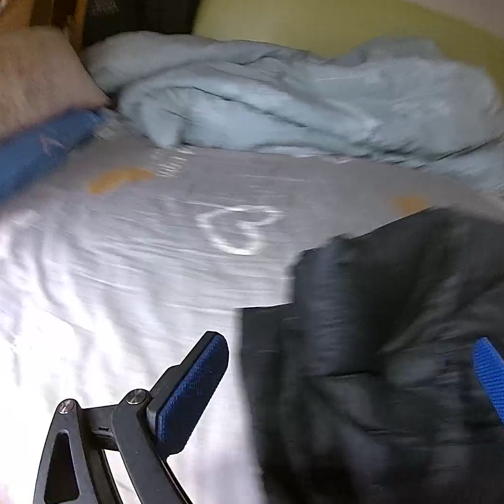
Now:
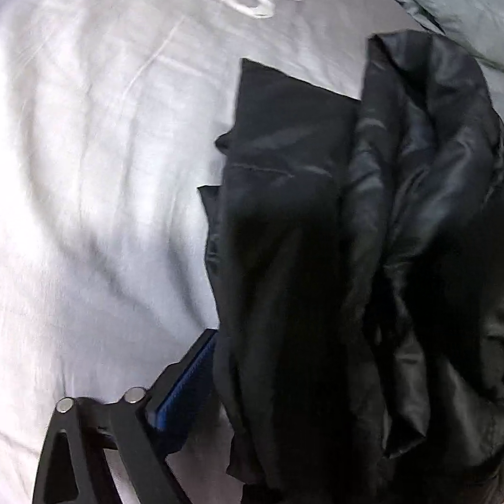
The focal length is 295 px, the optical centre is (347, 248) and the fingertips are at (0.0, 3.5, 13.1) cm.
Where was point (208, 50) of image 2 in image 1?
[229, 295]
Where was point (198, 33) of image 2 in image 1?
[220, 285]
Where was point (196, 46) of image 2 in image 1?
[221, 294]
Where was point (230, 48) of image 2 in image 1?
[242, 287]
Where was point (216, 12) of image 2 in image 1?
[224, 263]
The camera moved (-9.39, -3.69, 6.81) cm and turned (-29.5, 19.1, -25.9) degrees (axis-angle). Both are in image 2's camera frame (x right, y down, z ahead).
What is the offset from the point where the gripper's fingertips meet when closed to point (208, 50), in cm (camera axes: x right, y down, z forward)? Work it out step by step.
In image 1: (229, 295)
Lens distortion: too large to triangulate
Estimated depth ≈ 12.4 cm
Right of the camera ≈ -7.8 cm
Down from the camera ≈ -11.2 cm
From the fingertips = (right, down, depth) − fingertips = (-7.8, -11.2, 12.4) − (0.0, 3.5, 13.1) = (-7.8, -14.7, -0.7) cm
Between the fingers? no
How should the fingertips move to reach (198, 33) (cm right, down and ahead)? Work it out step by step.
In image 1: (220, 285)
Lens distortion: too large to triangulate
Estimated depth ≈ 12.1 cm
Right of the camera ≈ -8.7 cm
Down from the camera ≈ -12.7 cm
From the fingertips = (right, down, depth) − fingertips = (-8.7, -12.7, 12.1) − (0.0, 3.5, 13.1) = (-8.7, -16.2, -1.0) cm
Between the fingers? no
